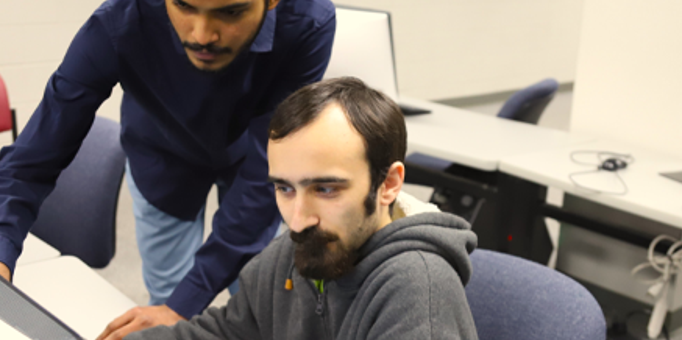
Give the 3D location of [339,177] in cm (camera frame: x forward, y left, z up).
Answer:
(95, 0, -1)

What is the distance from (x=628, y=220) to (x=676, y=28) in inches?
25.2

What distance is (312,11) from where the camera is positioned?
57.0 inches

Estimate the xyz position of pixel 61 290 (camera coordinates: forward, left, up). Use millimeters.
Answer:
(1434, 489, -212)

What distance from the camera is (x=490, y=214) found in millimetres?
2716

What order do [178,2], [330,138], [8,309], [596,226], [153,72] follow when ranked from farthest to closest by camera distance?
[596,226]
[153,72]
[178,2]
[330,138]
[8,309]

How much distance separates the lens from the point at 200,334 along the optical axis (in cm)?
115

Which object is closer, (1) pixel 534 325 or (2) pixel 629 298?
(1) pixel 534 325

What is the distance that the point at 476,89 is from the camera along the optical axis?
247 inches

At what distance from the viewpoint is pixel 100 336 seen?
1.18 m

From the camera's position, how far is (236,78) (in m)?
1.44

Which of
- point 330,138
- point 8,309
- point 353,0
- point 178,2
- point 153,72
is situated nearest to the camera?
point 8,309

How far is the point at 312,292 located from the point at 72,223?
45.3 inches

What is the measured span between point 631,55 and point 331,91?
2071mm

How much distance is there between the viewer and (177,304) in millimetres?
1338

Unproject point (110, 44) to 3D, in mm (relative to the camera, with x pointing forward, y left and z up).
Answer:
(1343, 373, 202)

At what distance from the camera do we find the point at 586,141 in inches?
112

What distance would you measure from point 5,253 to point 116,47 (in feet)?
1.23

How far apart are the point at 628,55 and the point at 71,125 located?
2036 millimetres

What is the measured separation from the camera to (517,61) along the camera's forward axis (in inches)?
256

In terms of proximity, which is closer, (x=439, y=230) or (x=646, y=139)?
(x=439, y=230)

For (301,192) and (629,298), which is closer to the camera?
(301,192)

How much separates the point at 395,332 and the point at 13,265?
24.7 inches
